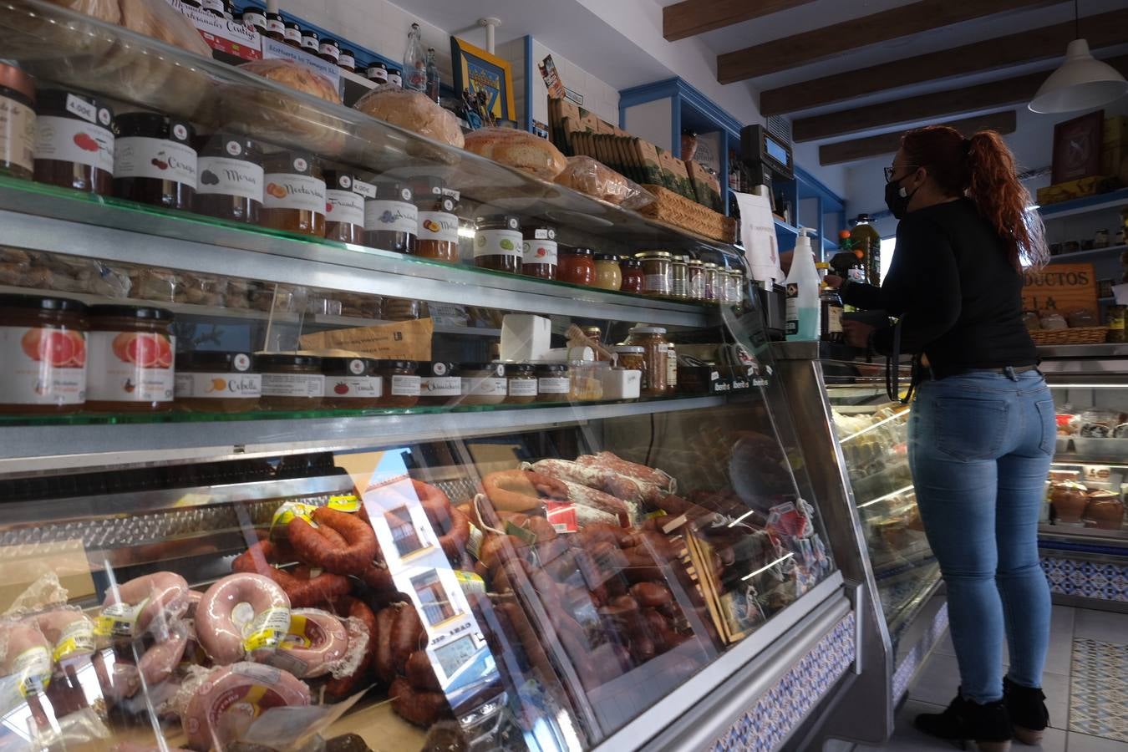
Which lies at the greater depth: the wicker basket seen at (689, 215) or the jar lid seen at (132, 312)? the wicker basket
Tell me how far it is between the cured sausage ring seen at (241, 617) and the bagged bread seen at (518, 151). 0.85 m
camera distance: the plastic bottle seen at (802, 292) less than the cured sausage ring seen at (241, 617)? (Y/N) N
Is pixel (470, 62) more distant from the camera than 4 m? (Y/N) N
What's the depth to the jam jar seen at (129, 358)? 0.82 m
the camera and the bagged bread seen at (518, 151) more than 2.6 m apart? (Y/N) N
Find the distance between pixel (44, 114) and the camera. 0.80 m
